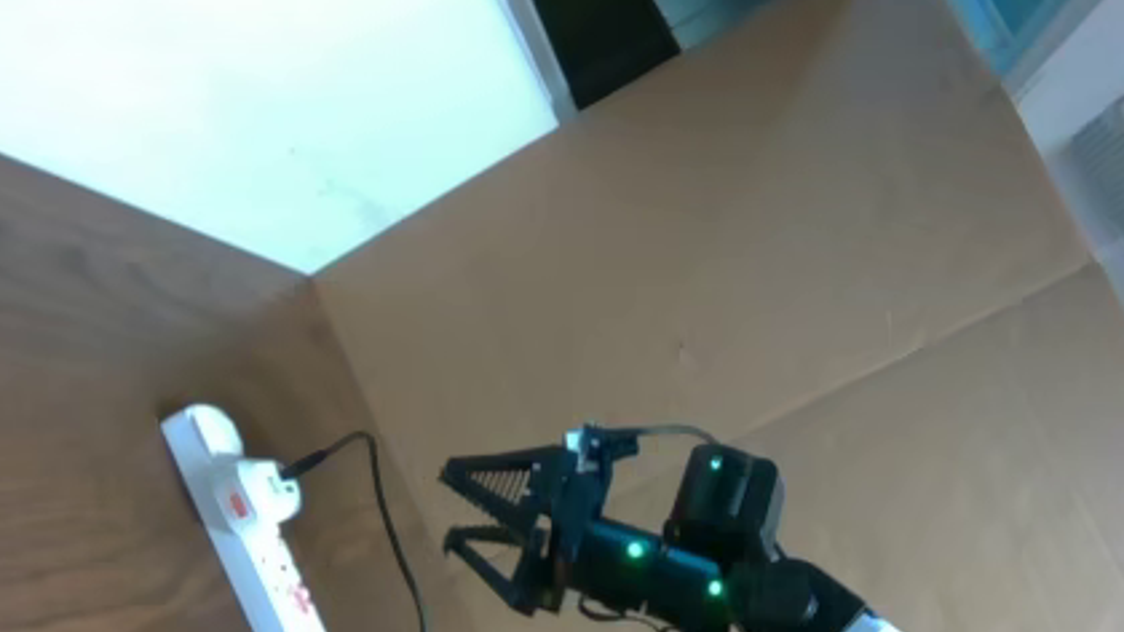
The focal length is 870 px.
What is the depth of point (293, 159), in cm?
81.2
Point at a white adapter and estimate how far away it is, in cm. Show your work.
Location: (244, 496)
Edge pixels: (218, 550), (293, 515)
Span in pixels = sqrt((293 - 218)^2 + (550 - 515)^2) = 83 px
True span ≈ 5.8 cm
Distance = focal length * true span / span in pixels = 870 * 5.8 / 83 = 60.8 cm
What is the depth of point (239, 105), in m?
0.700
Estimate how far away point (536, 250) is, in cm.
100.3
